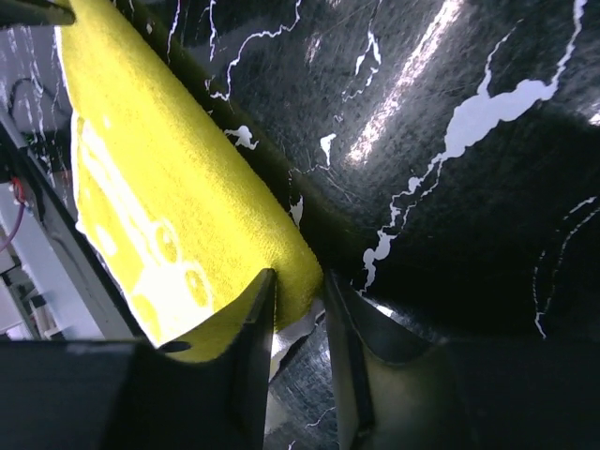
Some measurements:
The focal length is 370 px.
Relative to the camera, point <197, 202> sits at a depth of 18.6 centimeters.
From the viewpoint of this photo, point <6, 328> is 122.4 centimeters away.
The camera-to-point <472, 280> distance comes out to 11.0 centimeters.
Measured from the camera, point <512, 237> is 9.8 centimeters away.
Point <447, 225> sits 11.0 centimeters from the camera.
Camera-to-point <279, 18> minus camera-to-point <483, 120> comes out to 3.3 centimeters.
